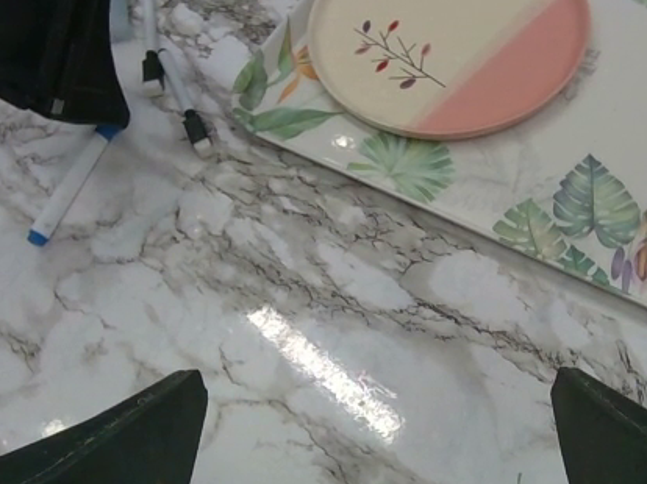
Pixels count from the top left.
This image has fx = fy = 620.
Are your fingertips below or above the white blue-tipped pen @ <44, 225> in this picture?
below

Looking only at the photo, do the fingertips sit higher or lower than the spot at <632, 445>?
higher

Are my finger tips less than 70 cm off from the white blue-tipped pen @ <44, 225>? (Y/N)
Y

